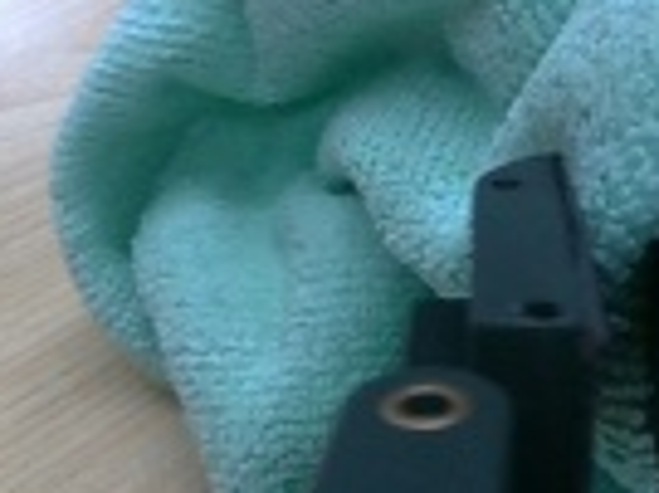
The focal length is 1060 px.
<question>Please tell me the depth of point x=500, y=192 as seen from the camera. Measure in m. A rough figure will do. Just the number.</question>
<answer>0.10</answer>
<question>Of point x=451, y=441 and point x=646, y=353, which lies nearer to the camera?</question>
<answer>point x=451, y=441</answer>
<question>Point x=319, y=119 or point x=563, y=480: which one is farther away from the camera?</question>
<answer>point x=319, y=119</answer>
<question>Depth to point x=168, y=226, please. Measure in m. A rough figure will do. Just the number.</question>
<answer>0.16</answer>
<question>For this image, is point x=334, y=241 less than 0.3 metres away from the camera? (Y/N)</question>
<answer>Y</answer>
